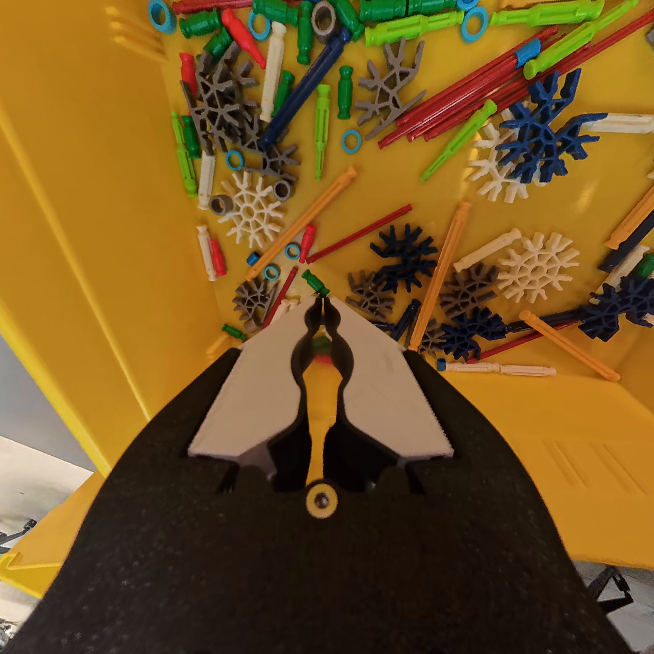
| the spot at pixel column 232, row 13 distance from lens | 11.3 cm |
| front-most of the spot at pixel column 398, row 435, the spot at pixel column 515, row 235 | the spot at pixel column 398, row 435 |
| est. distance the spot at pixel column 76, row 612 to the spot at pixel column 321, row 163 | 15.7 cm |
